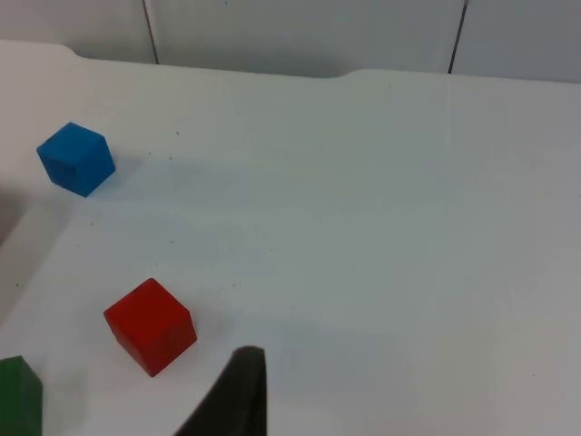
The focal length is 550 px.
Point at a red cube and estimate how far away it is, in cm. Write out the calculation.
Location: (150, 322)
Endpoints: (127, 295), (178, 356)
Span in the image = √((178 - 127)² + (356 - 295)²) = 80 px
Actual span ≈ 6.6 cm
Depth = focal length · actual span / span in the image = 550 · 6.6 / 80 = 45.4 cm
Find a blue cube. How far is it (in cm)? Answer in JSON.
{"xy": [75, 156], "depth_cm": 55.8}
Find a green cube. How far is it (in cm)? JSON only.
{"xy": [21, 386], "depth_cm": 40.7}
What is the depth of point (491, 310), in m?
0.493
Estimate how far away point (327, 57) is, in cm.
72.9
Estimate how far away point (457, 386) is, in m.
0.448
